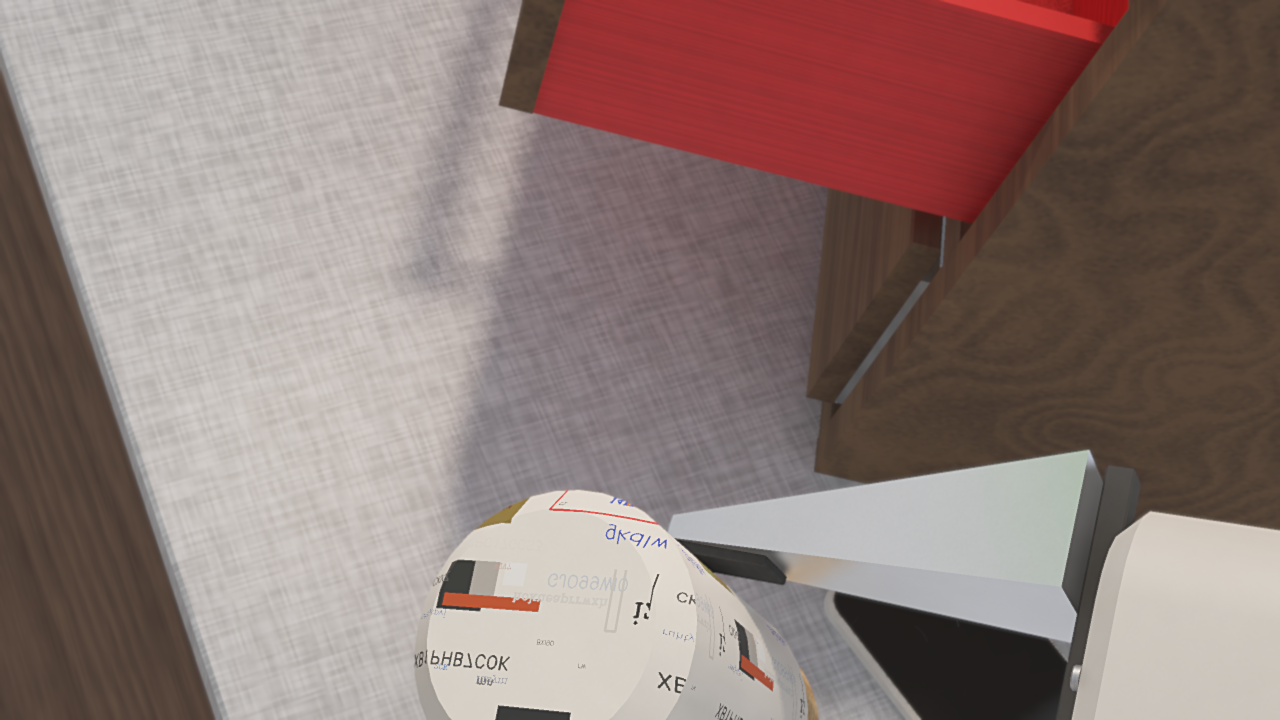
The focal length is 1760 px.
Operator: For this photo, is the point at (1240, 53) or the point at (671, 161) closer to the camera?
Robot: The point at (1240, 53)
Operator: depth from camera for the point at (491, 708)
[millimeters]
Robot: Approx. 337 mm
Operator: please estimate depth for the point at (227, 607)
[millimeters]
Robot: Approx. 664 mm
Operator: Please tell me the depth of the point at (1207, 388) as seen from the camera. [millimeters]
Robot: Approx. 644 mm
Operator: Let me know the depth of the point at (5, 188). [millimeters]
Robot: Approx. 1477 mm
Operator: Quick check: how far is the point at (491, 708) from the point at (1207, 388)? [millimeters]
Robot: Approx. 391 mm
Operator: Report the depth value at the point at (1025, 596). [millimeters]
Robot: Approx. 347 mm
